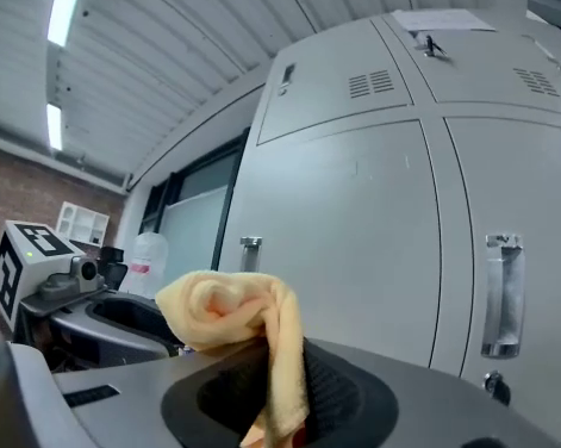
> What distance is the cloth from the camera at? I need it in cm. Number only.
8
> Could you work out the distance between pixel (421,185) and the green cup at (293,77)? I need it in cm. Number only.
Green cup not found.
